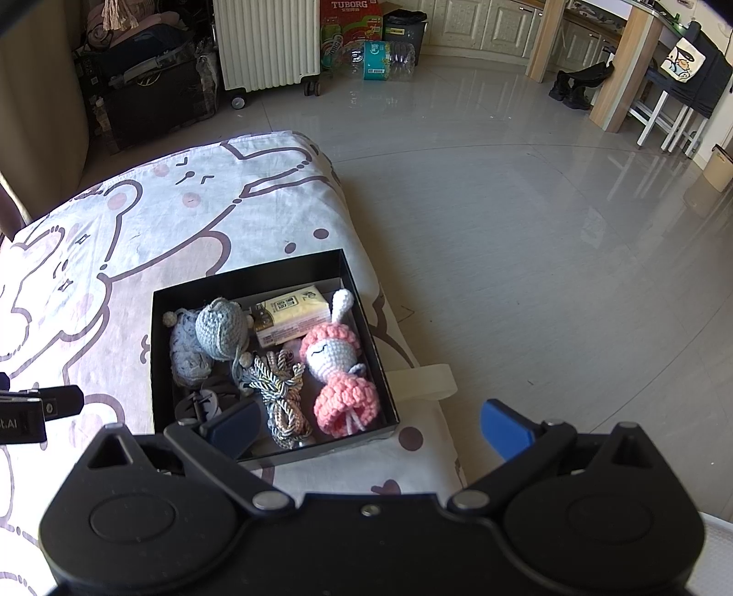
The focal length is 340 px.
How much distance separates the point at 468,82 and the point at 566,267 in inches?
43.65

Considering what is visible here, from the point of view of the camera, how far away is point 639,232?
78.9cm

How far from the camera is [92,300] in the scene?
1.162 feet

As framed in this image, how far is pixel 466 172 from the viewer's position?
820 millimetres

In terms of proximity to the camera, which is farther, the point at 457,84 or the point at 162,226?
the point at 457,84

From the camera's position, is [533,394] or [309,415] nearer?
[309,415]

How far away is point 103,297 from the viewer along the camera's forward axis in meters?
0.358

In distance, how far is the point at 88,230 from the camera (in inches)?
16.77

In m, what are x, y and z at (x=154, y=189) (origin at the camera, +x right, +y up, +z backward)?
(-0.381, 0.224, -0.474)

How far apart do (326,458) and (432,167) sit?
76.4 cm

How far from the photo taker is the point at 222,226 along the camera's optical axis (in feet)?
1.406

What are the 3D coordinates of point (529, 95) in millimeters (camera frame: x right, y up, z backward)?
(752, 1070, -1258)

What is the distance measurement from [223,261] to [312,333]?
18.5 cm

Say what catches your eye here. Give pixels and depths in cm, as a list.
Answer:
- floor (527,229): 72.3 cm

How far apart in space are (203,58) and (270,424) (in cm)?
115.8

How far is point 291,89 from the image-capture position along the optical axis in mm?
1061

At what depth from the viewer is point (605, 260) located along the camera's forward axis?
70.1 centimetres

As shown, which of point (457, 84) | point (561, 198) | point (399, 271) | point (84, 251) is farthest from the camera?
point (457, 84)
